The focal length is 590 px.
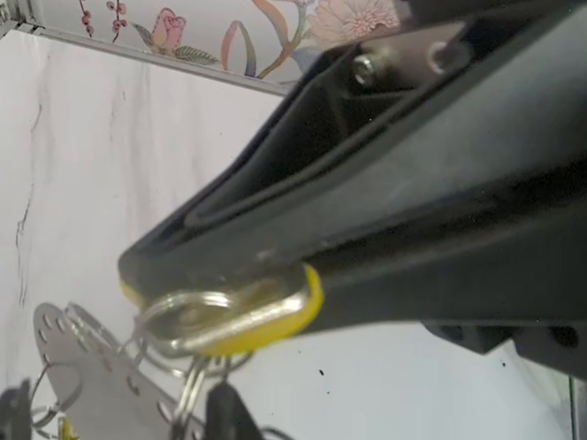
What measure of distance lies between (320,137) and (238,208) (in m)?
0.041

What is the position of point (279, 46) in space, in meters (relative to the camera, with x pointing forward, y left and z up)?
(0.804, 0.018, 0.218)

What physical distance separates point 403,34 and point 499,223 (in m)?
0.045

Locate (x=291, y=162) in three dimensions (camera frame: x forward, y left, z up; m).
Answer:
(0.127, 0.001, 0.011)

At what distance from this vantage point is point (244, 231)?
0.093 meters

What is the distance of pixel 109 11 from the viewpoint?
82.9 cm

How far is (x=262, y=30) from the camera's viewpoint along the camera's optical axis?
0.792 m

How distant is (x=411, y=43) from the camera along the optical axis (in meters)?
0.125

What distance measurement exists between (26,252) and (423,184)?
0.552 m

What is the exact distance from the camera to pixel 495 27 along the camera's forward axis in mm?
108

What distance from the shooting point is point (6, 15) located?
2.731 feet

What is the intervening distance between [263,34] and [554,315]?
731 millimetres

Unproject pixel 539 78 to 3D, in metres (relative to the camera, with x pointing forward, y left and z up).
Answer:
(0.098, -0.034, 0.020)

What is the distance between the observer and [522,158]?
3.93 inches

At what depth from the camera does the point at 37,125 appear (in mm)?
678

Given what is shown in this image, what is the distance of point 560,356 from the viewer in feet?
0.496

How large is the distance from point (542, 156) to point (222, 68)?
787mm
